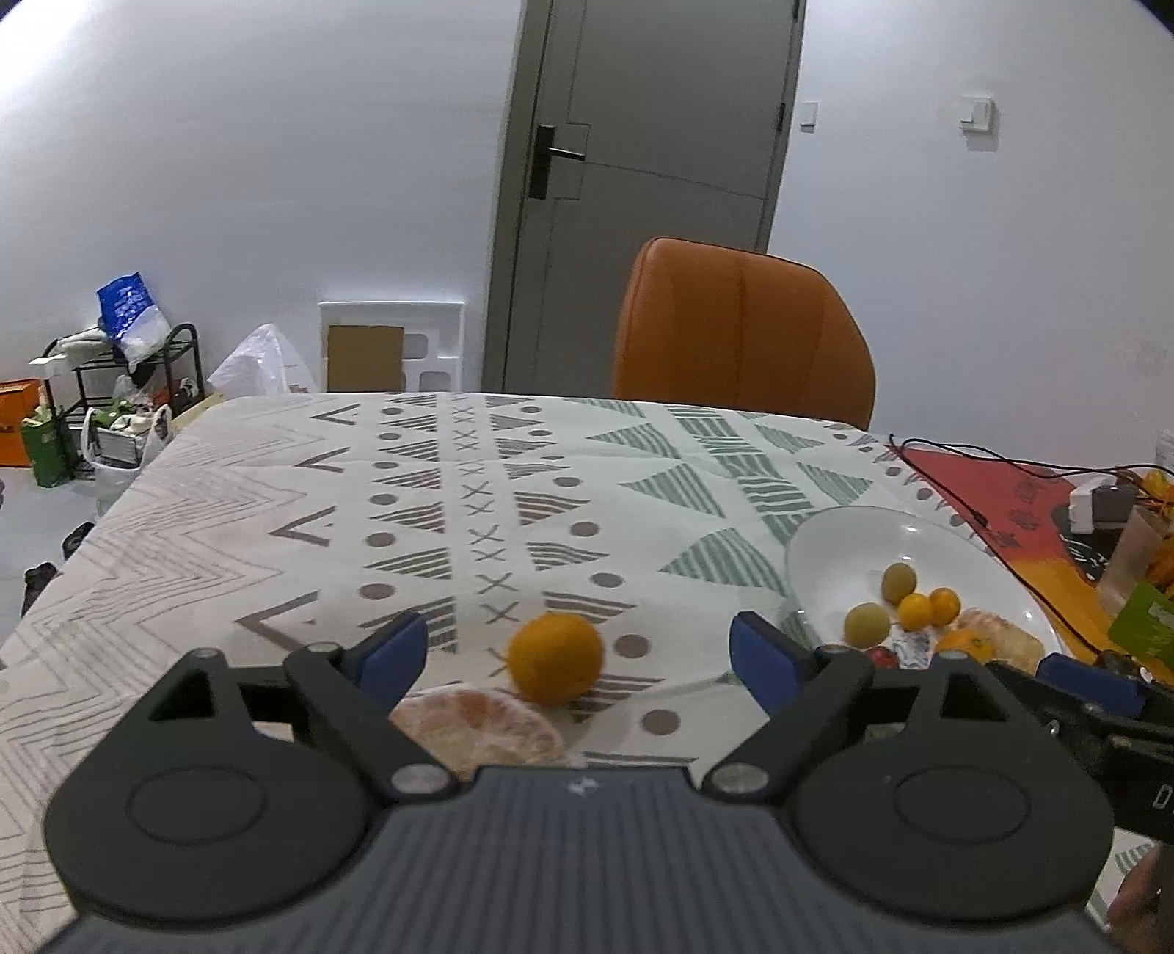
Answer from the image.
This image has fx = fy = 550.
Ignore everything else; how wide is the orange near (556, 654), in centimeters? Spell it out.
Four centimetres.
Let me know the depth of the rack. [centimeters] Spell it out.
One hundred forty-three centimetres.
